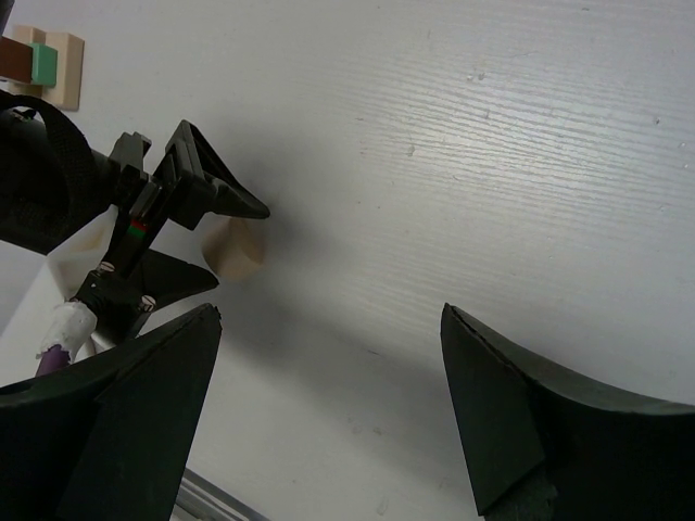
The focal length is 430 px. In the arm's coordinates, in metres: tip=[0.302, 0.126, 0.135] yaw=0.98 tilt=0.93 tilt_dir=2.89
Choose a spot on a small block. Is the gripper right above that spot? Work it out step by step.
Small block: at (45, 60)
Spot straight below the gripper: (419, 289)
Gap right in the picture ≈ -0.313 m
Gap up in the picture ≈ 0.181 m
Picture right, in the arm's axes = (cos(yaw), sin(yaw)) = (cos(0.98), sin(0.98)) = (0.557, 0.830)
Picture up, in the arm's axes = (-sin(yaw), cos(yaw)) = (-0.830, 0.557)
Move = gap right · picture right + gap up · picture up = -0.313 · (0.557, 0.830) + 0.181 · (-0.830, 0.557) = (-0.325, -0.159) m
Target = tip + move = (0.302, 0.126) + (-0.325, -0.159) = (-0.023, -0.033) m
Distance to move = √((-0.325)² + (-0.159)²) = 0.362 m
Lined up (within 0.02 m)? 0.362 ≥ 0.02, so no
